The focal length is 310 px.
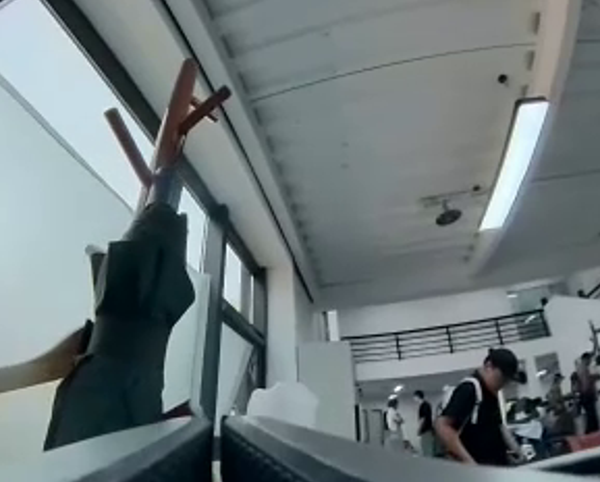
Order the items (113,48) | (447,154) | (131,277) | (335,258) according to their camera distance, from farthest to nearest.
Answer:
(335,258)
(447,154)
(113,48)
(131,277)

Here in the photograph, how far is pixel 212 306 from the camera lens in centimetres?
169.1

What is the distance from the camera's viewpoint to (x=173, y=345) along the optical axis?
1.335m

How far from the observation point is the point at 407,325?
6.551 metres

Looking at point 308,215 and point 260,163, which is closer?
point 260,163

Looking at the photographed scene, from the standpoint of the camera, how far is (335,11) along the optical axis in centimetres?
145.6

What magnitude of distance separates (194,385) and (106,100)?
1468 mm

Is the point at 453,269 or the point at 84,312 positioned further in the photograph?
the point at 453,269

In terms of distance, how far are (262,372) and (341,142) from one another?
1.835 meters

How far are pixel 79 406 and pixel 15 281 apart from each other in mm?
792

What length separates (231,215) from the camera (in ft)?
7.412

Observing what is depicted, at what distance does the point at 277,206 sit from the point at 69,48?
1.720m

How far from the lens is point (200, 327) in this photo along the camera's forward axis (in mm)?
1594

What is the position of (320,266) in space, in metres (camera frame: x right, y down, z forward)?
(0.240, 0.294, 3.622)

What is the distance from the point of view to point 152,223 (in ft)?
0.832

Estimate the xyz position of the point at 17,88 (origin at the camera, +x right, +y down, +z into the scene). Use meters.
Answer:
(-0.884, -0.536, 0.702)

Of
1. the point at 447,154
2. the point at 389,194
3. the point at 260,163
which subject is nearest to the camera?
the point at 260,163

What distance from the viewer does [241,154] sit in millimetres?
1868

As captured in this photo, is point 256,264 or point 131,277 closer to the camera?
point 131,277

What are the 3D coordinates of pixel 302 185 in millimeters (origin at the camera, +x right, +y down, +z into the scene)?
(23, -438, 2519)

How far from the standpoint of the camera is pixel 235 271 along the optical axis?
2.542 m

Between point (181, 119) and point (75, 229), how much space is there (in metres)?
0.769

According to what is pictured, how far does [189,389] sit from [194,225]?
0.992 m
